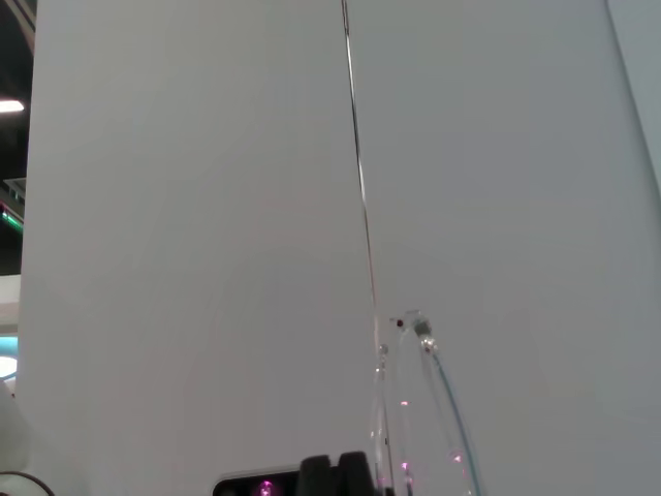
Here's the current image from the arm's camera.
estimated depth of the spot at (0,155) (inches): 183
relative depth the spot at (19,157) wrt the spot at (521,440) (inches): 158
viewer distance to the spot at (609,352) (inches): 27
